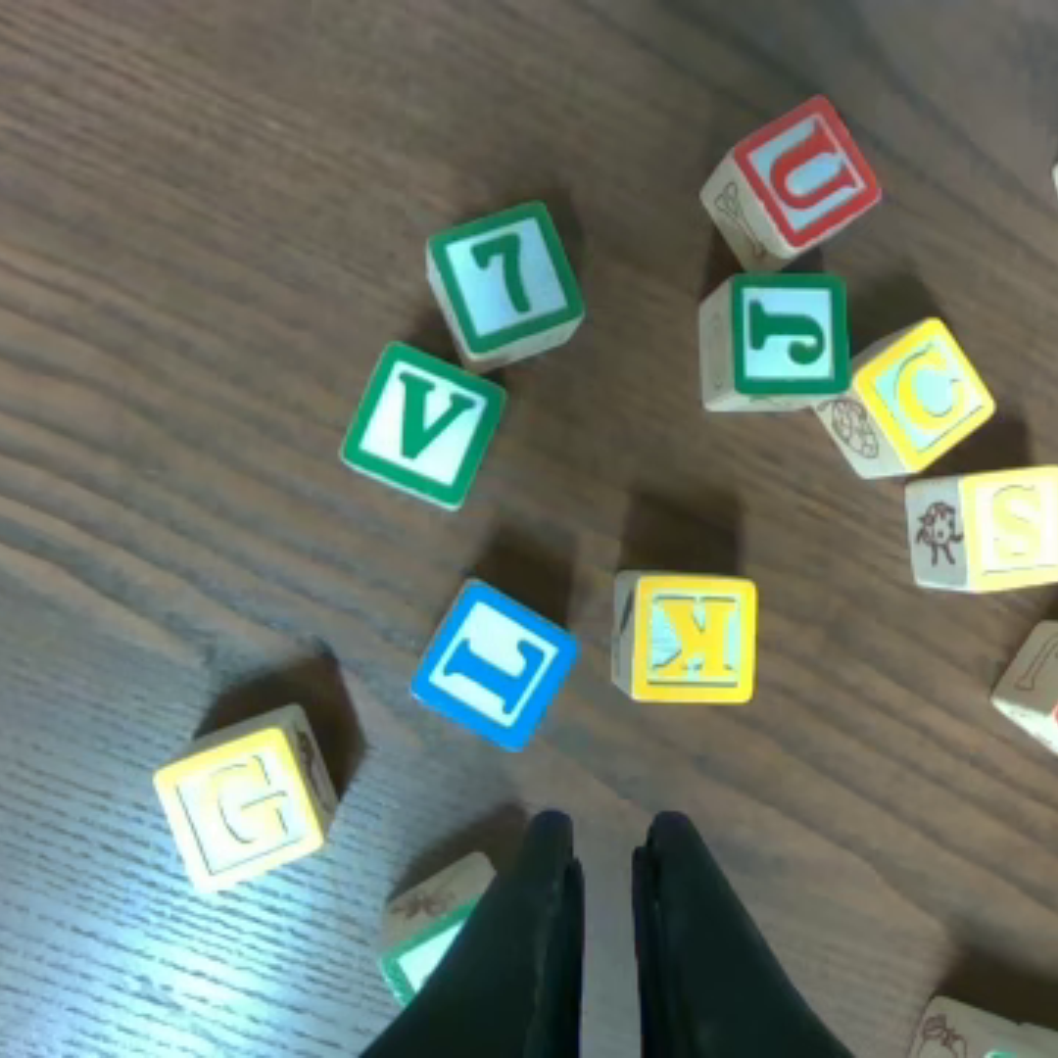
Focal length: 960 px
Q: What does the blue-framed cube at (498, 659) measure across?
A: Maybe 3.1 cm.
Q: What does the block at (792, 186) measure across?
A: Maybe 3.9 cm.
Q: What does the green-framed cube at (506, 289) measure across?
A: Maybe 3.1 cm.
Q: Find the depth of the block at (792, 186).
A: Somewhere near 23.4 cm.
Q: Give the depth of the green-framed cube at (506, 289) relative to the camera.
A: It's about 22.3 cm away.
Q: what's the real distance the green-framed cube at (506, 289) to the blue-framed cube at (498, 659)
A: Looks like 8.6 cm.
